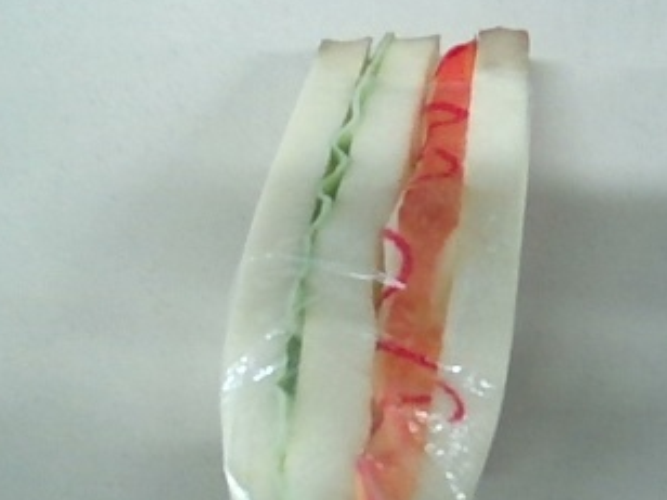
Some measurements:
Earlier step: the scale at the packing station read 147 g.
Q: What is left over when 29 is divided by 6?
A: The remainder is 5.
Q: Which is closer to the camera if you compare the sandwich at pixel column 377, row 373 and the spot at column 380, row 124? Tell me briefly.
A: The sandwich at pixel column 377, row 373 is the nearer one.
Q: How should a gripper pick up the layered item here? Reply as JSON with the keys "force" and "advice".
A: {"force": "light", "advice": "Hold it gently across the outer layers so it is not squashed."}
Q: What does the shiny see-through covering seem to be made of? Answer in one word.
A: Plastic
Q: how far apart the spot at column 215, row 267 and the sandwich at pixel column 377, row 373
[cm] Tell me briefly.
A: 10.3 cm or so.
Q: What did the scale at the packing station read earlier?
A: It read 147 g.
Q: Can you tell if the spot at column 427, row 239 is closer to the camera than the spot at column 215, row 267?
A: yes
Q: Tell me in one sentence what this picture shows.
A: A sandwich, real or pretend, with green and orange-red layers between white slices, in a clear wrapper against a plain pale background.
